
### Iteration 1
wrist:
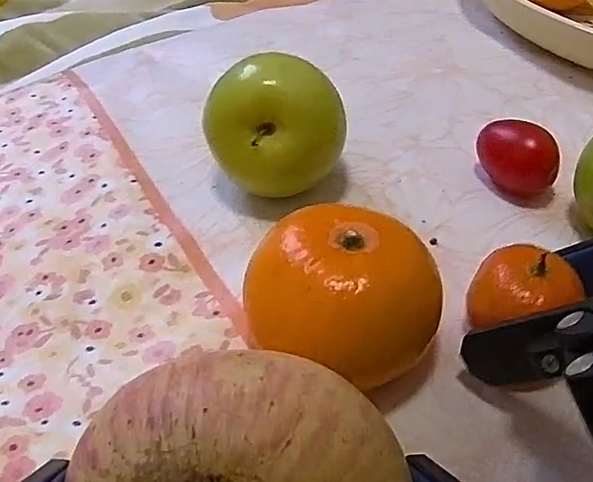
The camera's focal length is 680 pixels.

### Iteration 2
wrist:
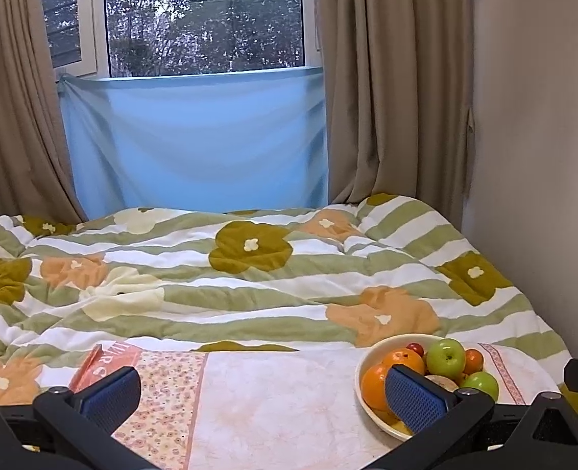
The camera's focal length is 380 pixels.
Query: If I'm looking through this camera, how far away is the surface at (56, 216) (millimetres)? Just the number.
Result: 1475
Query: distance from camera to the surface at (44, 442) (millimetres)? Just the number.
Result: 74
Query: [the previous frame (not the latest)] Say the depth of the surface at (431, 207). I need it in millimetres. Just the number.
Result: 261
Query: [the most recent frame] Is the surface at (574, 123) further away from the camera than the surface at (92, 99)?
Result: no
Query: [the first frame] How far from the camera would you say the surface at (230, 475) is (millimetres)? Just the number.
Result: 109
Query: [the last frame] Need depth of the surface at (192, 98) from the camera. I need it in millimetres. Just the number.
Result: 1507
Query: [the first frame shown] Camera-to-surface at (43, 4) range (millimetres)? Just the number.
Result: 770
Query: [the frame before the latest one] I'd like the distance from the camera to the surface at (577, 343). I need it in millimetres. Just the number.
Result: 142
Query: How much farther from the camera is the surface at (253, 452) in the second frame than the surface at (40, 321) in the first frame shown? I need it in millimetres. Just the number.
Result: 166
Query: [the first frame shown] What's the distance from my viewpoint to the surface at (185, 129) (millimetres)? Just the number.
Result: 297
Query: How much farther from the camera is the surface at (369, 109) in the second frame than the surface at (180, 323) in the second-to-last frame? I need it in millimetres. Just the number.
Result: 1100
